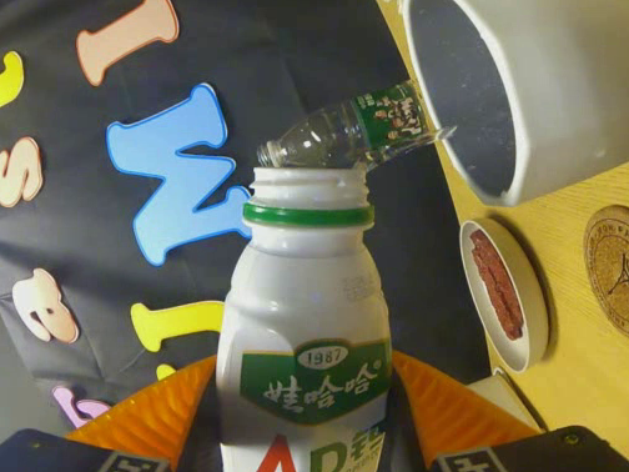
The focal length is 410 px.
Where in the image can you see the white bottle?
(307,352)

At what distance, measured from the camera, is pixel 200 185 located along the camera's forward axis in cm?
79.9

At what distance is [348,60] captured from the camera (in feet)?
2.313

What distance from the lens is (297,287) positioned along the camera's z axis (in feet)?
0.349

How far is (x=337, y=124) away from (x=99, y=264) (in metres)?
0.780

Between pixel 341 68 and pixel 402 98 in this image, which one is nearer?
pixel 402 98

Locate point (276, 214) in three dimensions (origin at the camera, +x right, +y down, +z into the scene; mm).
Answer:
(-10, -6, 106)

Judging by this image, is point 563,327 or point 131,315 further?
point 131,315

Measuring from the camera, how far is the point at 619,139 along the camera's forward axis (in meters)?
0.073

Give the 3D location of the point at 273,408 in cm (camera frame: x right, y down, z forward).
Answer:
(-1.1, 5.6, 10.5)

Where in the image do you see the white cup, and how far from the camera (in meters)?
(597, 71), 0.065 meters

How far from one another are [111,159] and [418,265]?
2.302 feet

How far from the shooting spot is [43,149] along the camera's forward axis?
0.859m

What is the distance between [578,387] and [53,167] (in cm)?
110.6

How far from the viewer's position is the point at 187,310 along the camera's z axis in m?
0.840

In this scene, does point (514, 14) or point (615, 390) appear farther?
point (615, 390)

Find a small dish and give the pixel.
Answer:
(507,292)

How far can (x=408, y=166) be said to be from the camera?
2.308 feet

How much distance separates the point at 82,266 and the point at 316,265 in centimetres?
96.1

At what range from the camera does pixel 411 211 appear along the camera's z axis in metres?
0.717
